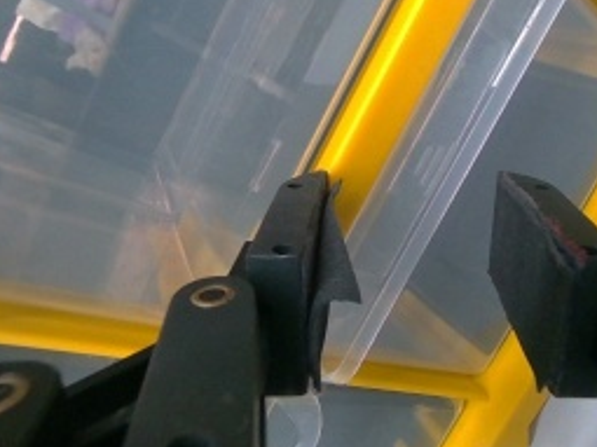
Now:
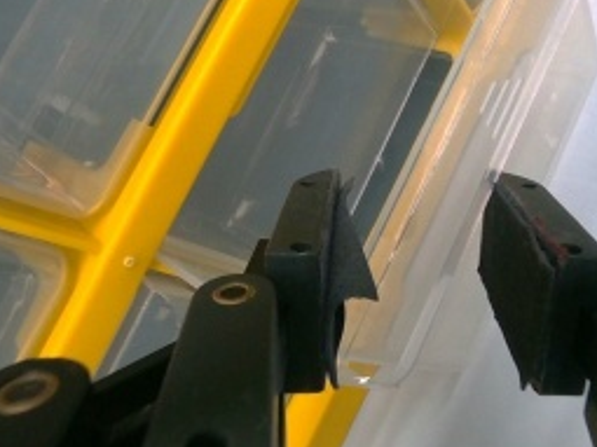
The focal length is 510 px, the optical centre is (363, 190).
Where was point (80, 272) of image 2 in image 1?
hidden
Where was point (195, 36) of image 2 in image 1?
[314, 146]
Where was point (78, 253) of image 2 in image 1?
hidden
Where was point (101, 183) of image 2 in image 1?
hidden
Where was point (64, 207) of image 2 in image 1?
hidden
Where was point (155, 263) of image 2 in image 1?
hidden
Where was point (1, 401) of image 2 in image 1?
on the gripper
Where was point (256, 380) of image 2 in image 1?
on the gripper
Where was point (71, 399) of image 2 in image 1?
on the gripper
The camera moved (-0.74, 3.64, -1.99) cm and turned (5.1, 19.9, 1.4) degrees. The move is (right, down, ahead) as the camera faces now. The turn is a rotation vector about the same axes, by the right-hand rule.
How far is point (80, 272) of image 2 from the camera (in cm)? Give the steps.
Match in image 1: hidden, so can't triangulate
Depth by eye ≈ 11.2 cm
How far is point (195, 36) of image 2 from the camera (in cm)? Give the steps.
Match in image 1: (314, 146)
Lens distortion: small
With the camera's turn undone = (314, 146) rotated by (-5.1, -19.9, -1.4) degrees = (121, 193)
Shift in y = 193 - 36 = 157 px
Pixels from centre = 193 - 190 = 3 px
Depth = (focal length * move down - pixels from centre * move ahead) / shift = (510 * 3.64 - 3 * (-1.99)) / 157 = (1856.4 - (-5.97)) / 157 = 1862.37 / 157 = 11.9 cm
